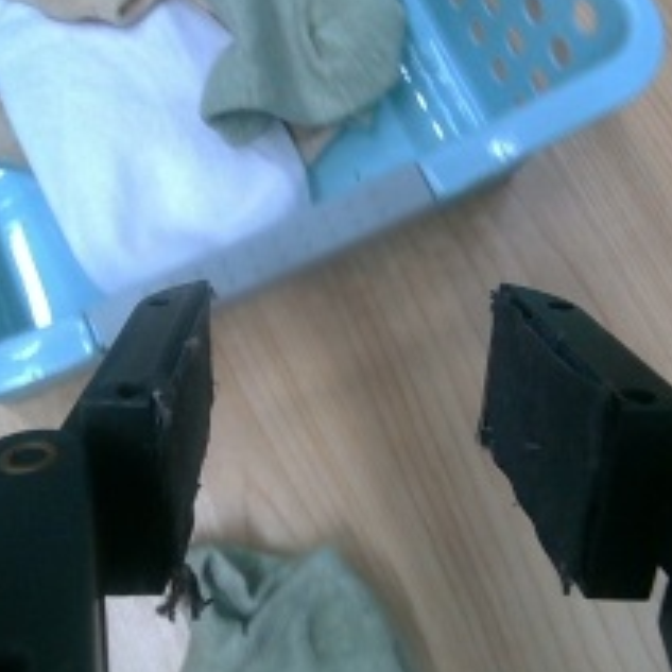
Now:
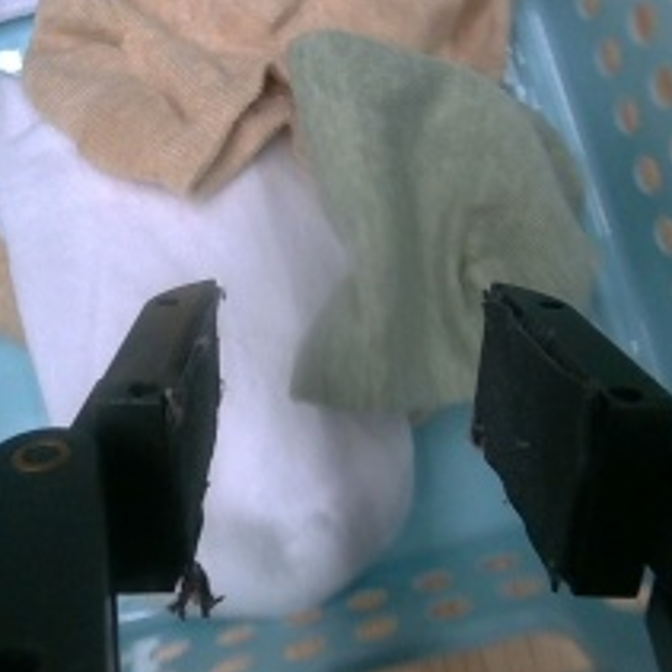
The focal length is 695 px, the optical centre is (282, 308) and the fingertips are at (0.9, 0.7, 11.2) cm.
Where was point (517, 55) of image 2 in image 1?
out of view
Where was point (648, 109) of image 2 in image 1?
out of view
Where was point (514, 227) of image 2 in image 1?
out of view
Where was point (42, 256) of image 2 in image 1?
[22, 82]
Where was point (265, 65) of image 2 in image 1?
out of view
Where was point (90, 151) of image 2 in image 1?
[45, 4]
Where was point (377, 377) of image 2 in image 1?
[259, 102]
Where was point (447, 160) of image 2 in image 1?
out of view
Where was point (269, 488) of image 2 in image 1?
[203, 208]
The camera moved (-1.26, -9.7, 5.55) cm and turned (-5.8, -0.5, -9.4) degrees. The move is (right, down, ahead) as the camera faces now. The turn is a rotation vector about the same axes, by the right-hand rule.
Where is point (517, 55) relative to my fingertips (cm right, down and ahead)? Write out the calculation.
In image 1: out of view, so can't triangulate
Depth ≈ 18.2 cm
Right of the camera = (x - centre x) * depth / focal length = (517 - 282) * 18.2 / 695 = 6.2 cm
Down from the camera = (y - centre y) * depth / focal length = (55 - 308) * 18.2 / 695 = -6.6 cm
Offset = (right, down, depth) - fingertips = (6.2, -6.6, 18.2) - (0.9, 0.7, 11.2) = (5.3, -7.3, 7.0) cm
Between the fingers? no
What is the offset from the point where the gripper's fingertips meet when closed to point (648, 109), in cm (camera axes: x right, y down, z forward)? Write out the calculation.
In image 1: out of view, so can't triangulate
Depth ≈ 15.5 cm
Right of the camera = (x - centre x) * depth / focal length = (648 - 282) * 15.5 / 695 = 8.2 cm
Down from the camera = (y - centre y) * depth / focal length = (109 - 308) * 15.5 / 695 = -4.4 cm
Offset = (right, down, depth) - fingertips = (8.2, -4.4, 15.5) - (0.9, 0.7, 11.2) = (7.3, -5.1, 4.3) cm
Between the fingers? no
